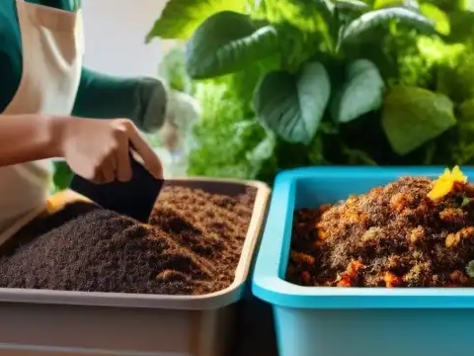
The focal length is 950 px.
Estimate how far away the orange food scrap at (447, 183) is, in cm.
98.3
